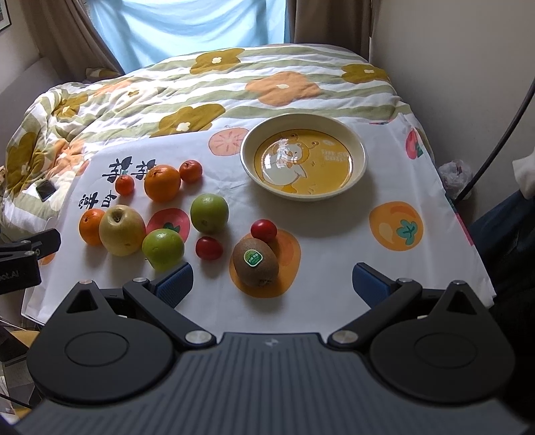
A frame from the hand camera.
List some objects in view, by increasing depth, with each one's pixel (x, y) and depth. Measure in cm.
brown kiwi: [255, 263]; 27.4 cm
green fruit: [164, 248]; 28.6 cm
red cherry tomato: [207, 248]; 30.7 cm
orange fruit: [89, 222]; 31.1 cm
red cherry tomato: [265, 230]; 31.3 cm
green fruit: [209, 212]; 31.4 cm
orange fruit: [162, 182]; 35.2 cm
orange fruit: [124, 185]; 38.0 cm
red cherry tomato: [190, 171]; 38.5 cm
yellow round plate: [297, 157]; 41.3 cm
orange fruit: [227, 142]; 45.5 cm
clear plastic bag: [455, 175]; 72.3 cm
floral blanket: [194, 71]; 108.5 cm
brown curtain: [347, 24]; 118.9 cm

